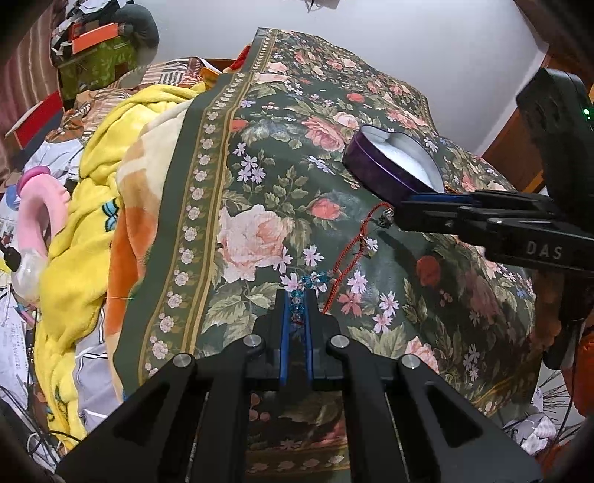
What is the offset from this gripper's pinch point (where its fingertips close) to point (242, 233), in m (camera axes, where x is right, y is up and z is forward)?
(-0.039, 0.039, 0.030)

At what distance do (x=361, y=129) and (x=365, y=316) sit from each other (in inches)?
6.19

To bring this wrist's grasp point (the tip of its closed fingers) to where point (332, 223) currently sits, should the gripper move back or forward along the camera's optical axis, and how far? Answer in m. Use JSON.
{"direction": "forward", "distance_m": 0.023}

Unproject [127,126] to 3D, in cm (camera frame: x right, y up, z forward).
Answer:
(-24.0, 16.0, 22.5)

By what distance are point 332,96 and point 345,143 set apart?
0.128 m

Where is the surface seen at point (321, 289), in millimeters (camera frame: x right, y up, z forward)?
(14, -30, 135)

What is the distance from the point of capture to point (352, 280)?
134mm

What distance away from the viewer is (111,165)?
211 mm

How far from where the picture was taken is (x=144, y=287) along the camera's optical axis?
142mm

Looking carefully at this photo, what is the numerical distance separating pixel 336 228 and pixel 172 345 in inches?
5.14

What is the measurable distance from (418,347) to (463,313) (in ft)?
0.189

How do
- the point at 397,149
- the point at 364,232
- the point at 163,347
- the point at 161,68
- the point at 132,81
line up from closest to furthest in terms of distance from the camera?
1. the point at 163,347
2. the point at 364,232
3. the point at 397,149
4. the point at 132,81
5. the point at 161,68

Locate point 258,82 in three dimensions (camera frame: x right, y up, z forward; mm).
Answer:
(-56, 225, 267)

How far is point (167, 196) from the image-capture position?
0.179 m

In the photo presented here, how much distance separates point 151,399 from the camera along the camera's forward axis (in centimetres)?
4.5

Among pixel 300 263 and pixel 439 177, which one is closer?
pixel 300 263

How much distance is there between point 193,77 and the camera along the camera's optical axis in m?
0.677

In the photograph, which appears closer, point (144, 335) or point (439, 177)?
point (144, 335)

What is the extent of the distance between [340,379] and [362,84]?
780 millimetres

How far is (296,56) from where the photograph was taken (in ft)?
1.661

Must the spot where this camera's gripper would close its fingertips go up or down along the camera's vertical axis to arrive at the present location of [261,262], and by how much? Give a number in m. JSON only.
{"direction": "up", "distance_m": 0.020}

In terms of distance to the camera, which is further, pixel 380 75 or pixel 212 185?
pixel 380 75

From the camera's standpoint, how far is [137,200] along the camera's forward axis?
0.172 m

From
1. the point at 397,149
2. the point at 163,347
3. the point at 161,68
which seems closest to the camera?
the point at 163,347

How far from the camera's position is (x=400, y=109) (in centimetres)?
32.7

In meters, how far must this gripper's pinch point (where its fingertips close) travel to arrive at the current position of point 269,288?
0.022

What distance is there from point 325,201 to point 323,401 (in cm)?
13.0
